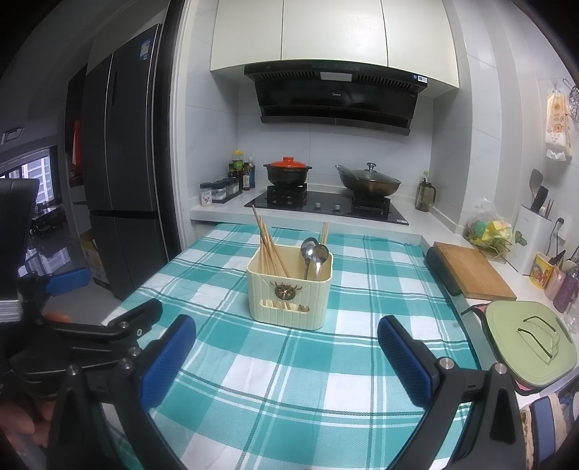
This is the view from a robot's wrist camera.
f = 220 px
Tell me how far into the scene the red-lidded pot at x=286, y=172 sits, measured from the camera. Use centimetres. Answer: Around 102.2 centimetres.
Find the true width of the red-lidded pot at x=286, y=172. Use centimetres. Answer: 20.0 centimetres, roughly.
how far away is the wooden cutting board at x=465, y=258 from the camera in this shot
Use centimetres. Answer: The camera is 54.6 centimetres from the wooden cutting board at x=465, y=258.
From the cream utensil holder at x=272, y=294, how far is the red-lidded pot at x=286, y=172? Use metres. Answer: About 0.767 metres apart.
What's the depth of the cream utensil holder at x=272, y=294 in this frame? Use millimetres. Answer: Maybe 406 millimetres.
